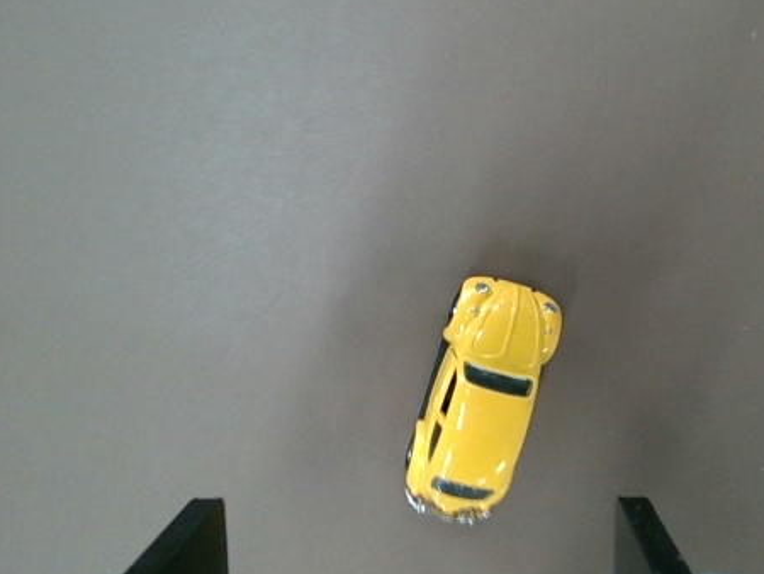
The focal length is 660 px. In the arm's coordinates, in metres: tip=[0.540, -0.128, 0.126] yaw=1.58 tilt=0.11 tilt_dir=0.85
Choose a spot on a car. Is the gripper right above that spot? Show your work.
Car: pixel (484, 399)
Where the gripper would land: (416, 349)
Offset right in the image ≈ 0.028 m
Offset up in the image ≈ -0.012 m
Image right, in the arm's axes = (cos(yaw), sin(yaw)) = (cos(1.58), sin(1.58)) = (-0.009, 1.000)
Image up, in the arm's axes = (-sin(yaw), cos(yaw)) = (-1.000, -0.009)
Move = offset right · image right + offset up · image up = 0.028 · (-0.009, 1.000) + (-0.012) · (-1.000, -0.009) = (0.012, 0.028) m
Target = tip + move = (0.540, -0.128) + (0.012, 0.028) = (0.552, -0.100) m
Distance to move = √(0.012² + 0.028²) = 0.030 m
Lined up (within 0.02 m)? 0.030 ≥ 0.02, so no
